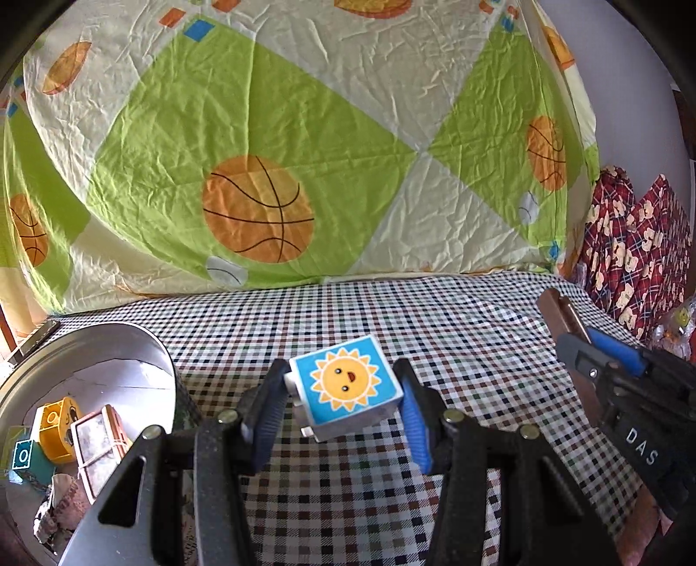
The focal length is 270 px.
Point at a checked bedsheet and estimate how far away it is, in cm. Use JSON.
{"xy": [349, 500], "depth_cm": 13.3}
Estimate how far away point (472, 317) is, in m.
0.327
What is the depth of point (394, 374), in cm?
10.1
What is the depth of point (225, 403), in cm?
20.7
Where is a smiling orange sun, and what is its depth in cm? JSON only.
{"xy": [346, 380], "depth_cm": 10.0}
